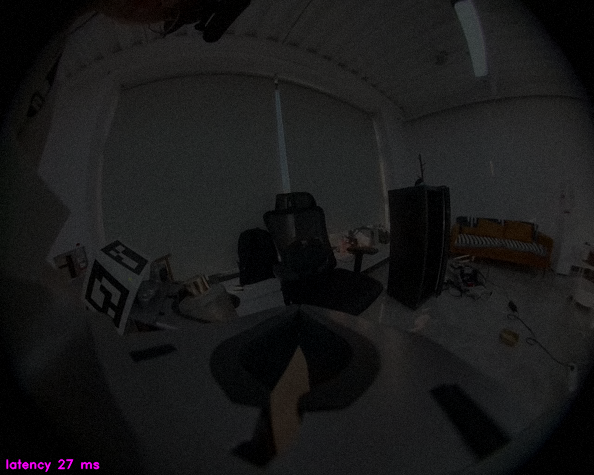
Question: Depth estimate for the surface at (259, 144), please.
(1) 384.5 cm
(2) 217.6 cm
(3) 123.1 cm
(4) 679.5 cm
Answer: 3

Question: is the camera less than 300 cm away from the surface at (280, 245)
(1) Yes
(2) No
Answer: 1

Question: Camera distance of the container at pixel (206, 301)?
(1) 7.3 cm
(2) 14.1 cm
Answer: 2

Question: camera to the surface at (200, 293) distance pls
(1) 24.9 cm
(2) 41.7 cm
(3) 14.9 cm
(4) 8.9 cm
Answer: 3

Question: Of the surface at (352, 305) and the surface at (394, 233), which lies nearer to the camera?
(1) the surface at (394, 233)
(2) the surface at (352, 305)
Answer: 2

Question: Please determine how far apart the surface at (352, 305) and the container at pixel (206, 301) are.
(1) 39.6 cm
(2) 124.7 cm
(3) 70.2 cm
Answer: 3

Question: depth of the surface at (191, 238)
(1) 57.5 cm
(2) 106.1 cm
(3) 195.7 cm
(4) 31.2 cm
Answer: 2

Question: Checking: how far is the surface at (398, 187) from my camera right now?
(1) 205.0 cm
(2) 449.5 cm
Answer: 1

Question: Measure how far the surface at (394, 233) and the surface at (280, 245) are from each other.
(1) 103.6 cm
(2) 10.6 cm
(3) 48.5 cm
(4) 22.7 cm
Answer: 1

